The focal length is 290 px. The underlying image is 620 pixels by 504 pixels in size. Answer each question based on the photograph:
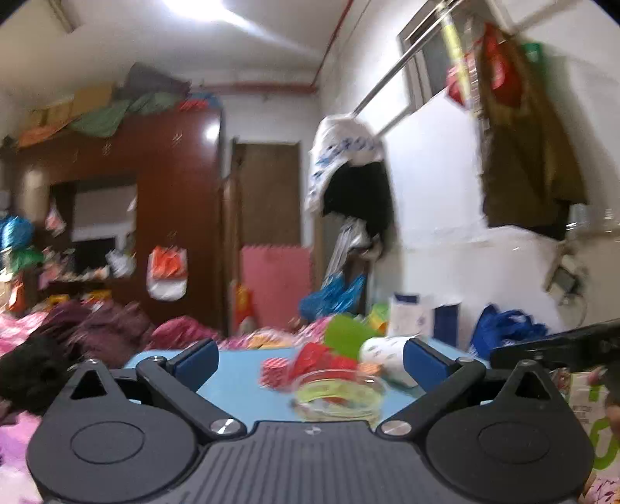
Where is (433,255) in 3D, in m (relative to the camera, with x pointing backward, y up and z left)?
(-1.149, 0.089, -0.519)

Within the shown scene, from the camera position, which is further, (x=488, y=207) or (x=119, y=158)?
(x=119, y=158)

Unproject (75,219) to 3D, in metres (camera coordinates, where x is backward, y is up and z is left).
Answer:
(-2.456, 0.650, 2.691)

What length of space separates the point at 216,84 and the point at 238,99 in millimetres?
347

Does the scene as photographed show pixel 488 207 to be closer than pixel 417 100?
Yes

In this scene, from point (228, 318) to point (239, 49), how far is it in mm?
2782

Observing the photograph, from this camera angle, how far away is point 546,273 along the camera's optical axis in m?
0.585

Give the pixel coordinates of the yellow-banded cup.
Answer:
(337, 395)

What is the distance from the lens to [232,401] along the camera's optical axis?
0.310 metres

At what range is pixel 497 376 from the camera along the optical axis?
0.271 ft

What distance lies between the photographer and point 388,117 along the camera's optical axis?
1.438 m

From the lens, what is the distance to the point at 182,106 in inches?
87.12

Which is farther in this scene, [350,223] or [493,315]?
[350,223]

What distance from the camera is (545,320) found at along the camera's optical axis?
58.7 centimetres

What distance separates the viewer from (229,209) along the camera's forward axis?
2717 mm

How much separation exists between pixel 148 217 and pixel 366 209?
1.900 metres

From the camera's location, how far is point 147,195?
2.219 metres

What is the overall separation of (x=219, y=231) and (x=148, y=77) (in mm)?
1847
